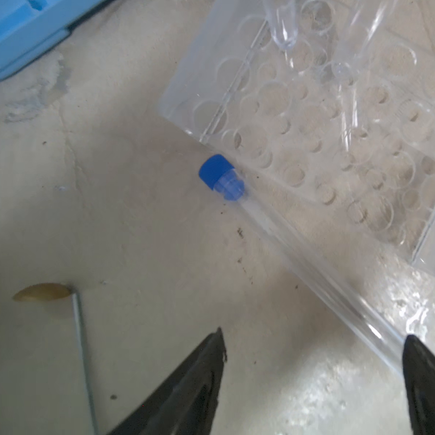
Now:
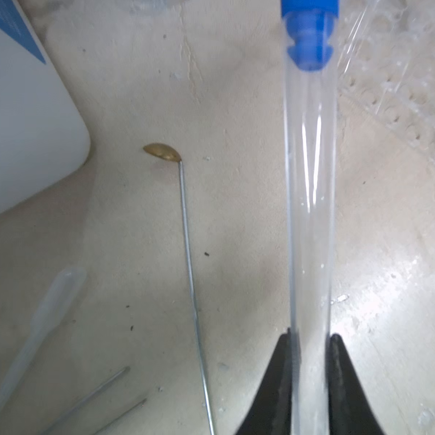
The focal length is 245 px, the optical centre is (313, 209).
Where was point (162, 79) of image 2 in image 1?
[46, 194]
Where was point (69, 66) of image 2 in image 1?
out of view
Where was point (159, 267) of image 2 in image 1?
[63, 415]
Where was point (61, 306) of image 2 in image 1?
out of view
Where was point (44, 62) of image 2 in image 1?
out of view
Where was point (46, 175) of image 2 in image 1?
out of view
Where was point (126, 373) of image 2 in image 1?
out of view
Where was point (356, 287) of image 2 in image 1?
[295, 422]
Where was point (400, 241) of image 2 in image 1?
[350, 358]
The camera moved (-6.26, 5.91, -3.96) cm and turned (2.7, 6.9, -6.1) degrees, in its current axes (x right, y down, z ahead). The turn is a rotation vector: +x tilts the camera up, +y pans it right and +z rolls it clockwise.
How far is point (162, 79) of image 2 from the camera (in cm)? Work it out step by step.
Match in image 1: (46, 194)
Lens distortion: small, but non-square pixels can throw off triangulation
Depth by eye ≈ 15.4 cm
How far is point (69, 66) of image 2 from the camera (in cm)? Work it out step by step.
Match in image 1: out of view, so can't triangulate
Depth by eye ≈ 14.8 cm
